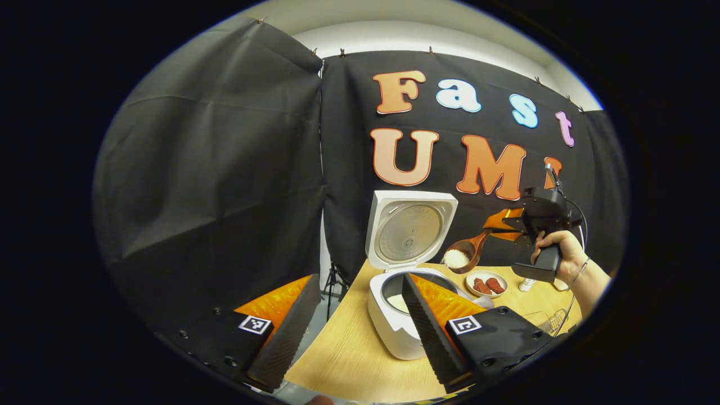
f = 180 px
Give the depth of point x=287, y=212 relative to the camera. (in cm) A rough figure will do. Roughly 74 cm.
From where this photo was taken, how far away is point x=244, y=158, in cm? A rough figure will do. Point x=244, y=158 sits about 48 cm away.
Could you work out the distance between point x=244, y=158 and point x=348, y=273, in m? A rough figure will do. Straight line: 1.08 m.
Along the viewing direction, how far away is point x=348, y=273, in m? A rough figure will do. Its depth is about 1.21 m.
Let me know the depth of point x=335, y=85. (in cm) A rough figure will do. Somewhere near 84 cm.
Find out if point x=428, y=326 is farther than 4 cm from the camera Yep.
